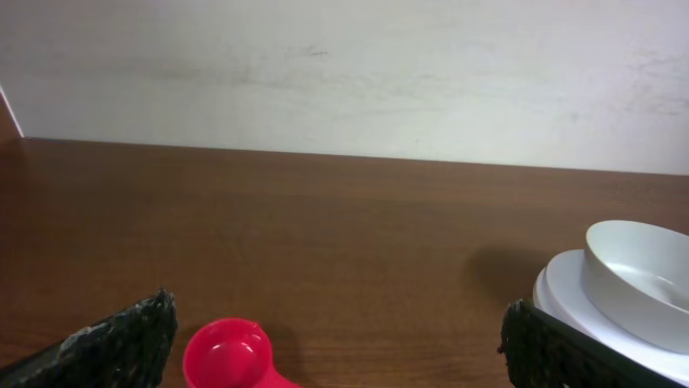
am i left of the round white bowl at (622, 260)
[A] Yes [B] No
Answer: A
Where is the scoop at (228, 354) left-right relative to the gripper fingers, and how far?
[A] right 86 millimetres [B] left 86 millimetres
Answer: B
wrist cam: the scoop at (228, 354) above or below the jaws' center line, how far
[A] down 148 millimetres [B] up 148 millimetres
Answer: A
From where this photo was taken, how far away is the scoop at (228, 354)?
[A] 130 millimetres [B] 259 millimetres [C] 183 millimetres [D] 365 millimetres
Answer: B
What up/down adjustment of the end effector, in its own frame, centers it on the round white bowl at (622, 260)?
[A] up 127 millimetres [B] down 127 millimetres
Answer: B
